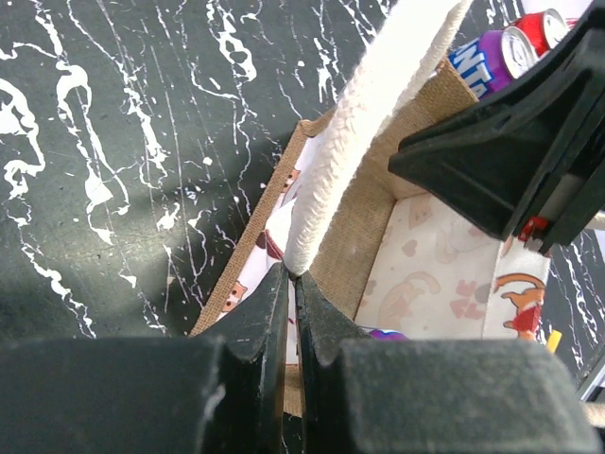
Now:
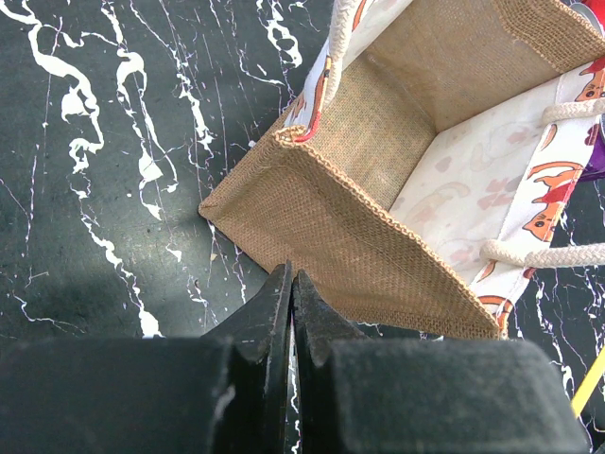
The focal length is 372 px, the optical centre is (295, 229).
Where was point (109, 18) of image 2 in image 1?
[45, 27]
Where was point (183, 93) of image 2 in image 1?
[132, 108]
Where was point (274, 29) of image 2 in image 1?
[227, 42]
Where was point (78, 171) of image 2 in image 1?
[16, 196]
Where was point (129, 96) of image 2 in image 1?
[71, 112]
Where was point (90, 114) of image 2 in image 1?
[27, 134]
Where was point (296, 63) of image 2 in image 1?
[250, 77]
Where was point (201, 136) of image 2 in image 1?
[153, 154]
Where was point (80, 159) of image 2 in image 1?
[18, 183]
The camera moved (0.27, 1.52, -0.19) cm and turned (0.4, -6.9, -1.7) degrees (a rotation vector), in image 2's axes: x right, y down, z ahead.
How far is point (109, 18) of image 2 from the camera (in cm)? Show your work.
Match in image 1: (45, 27)
Lens distortion: small
With the camera's turn undone = (45, 27) rotated by (-0.4, 6.9, 1.7) degrees = (112, 38)
Parallax in y = 38 − 18 = 20 px
Pixels from centre = 38 − 229 = -191 px
Depth = (focal length × move down − pixels from centre × move ahead) ÷ parallax = (372 × 1.52 − (-191) × (-0.19)) ÷ 20 = (565.44 − 36.29) ÷ 20 = 529.15 ÷ 20 = 26.5 cm
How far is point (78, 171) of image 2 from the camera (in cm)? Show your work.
Match in image 1: (16, 196)
Lens distortion: small
With the camera's turn undone = (16, 196) rotated by (-0.4, 6.9, 1.7) degrees = (82, 194)
Parallax in y = 194 − 171 = 23 px
Pixels from centre = 194 − 229 = -35 px
Depth = (focal length × move down − pixels from centre × move ahead) ÷ parallax = (372 × 1.52 − (-35) × (-0.19)) ÷ 23 = (565.44 − 6.65) ÷ 23 = 558.79 ÷ 23 = 24.3 cm
